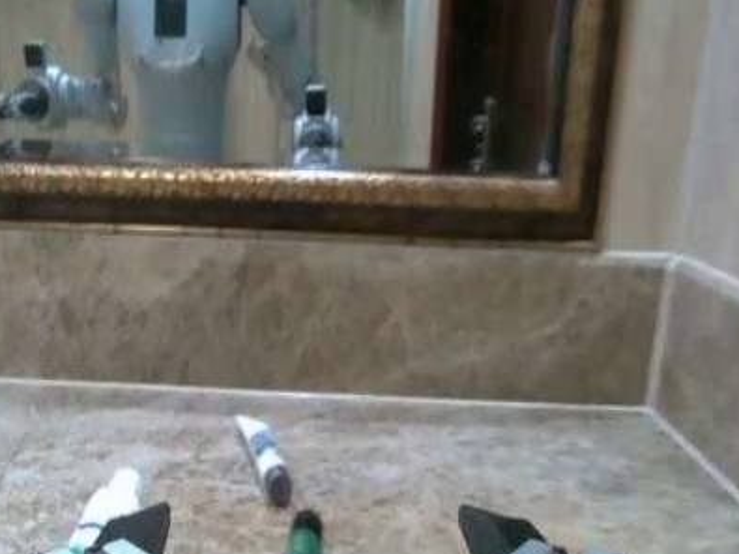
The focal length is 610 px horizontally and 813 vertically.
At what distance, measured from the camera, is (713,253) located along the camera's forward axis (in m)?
0.614

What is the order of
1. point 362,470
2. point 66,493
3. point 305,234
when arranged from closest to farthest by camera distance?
1. point 66,493
2. point 362,470
3. point 305,234

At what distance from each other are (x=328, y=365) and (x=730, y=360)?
1.169 feet

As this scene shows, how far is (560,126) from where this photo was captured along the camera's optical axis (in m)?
0.600

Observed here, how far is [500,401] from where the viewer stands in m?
0.655

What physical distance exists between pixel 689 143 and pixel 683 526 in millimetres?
288

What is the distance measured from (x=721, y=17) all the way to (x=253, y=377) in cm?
50.3

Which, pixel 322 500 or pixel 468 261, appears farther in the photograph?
pixel 468 261

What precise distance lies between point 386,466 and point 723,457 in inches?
11.36

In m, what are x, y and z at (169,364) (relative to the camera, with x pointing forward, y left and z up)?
(0.618, 0.211, -0.069)

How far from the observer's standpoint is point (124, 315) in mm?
608

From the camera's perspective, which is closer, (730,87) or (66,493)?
(66,493)

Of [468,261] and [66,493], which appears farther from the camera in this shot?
[468,261]

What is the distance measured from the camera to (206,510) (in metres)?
0.453

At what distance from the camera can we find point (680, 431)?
0.620 metres

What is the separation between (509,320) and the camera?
0.647 metres

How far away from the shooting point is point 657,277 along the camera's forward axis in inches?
25.71

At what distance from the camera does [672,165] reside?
650 millimetres

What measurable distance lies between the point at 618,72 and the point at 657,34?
61 mm

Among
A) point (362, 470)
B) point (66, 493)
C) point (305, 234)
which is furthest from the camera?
point (305, 234)

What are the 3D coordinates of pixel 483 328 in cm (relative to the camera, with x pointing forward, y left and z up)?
(64.5, -11.3, -4.1)

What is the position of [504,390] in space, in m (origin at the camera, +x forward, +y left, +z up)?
(0.654, -0.136, -0.089)
